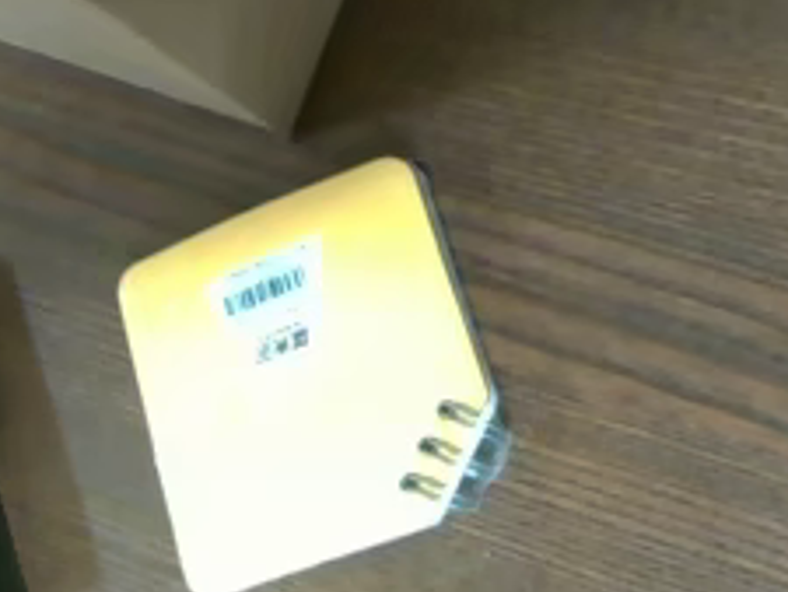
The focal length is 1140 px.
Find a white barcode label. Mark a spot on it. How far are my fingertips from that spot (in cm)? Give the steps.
Where the fingertips would meet: at (365, 572), depth ≈ 9.5 cm
White barcode label: at (264, 296), depth ≈ 26.0 cm
Forward = object depth - fingertip depth = 26.0 - 9.5 = 16.5 cm
Right of the fingertips ≈ -2.3 cm
Down from the fingertips ≈ -0.3 cm
Straight-line distance = √(forward² + right² + down²) = √(16.5² + (-2.3)² + (-0.3)²) = 16.7 cm
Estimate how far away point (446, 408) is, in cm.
24.0
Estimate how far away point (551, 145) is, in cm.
26.2
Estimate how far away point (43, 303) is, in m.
0.297
